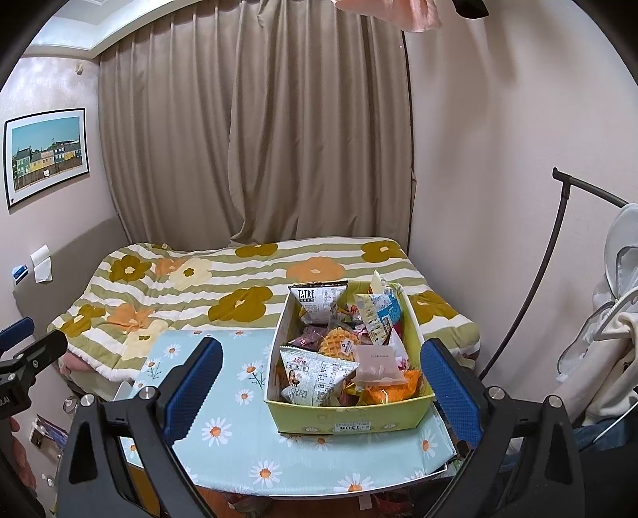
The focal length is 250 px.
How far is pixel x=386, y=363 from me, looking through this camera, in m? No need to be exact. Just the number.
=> 0.3
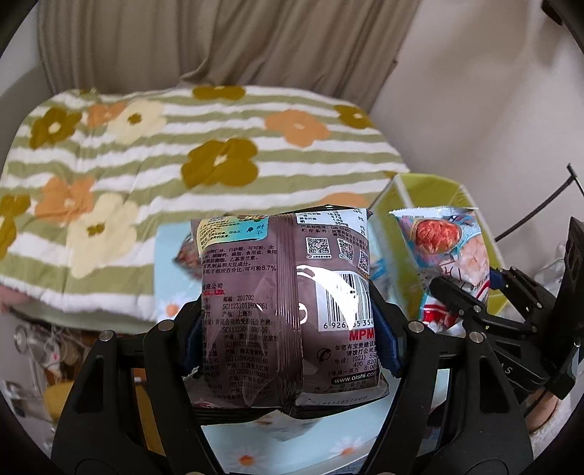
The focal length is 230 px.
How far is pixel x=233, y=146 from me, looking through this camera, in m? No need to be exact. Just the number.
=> 0.7
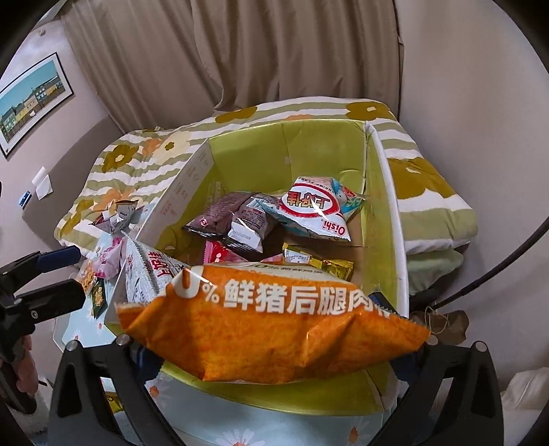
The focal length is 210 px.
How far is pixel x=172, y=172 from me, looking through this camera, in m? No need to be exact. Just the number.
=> 0.9
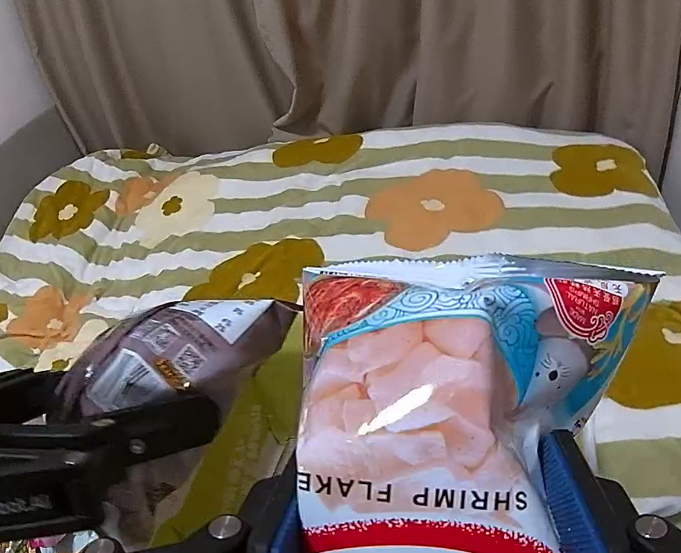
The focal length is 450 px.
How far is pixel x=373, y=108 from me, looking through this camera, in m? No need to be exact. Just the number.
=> 1.3
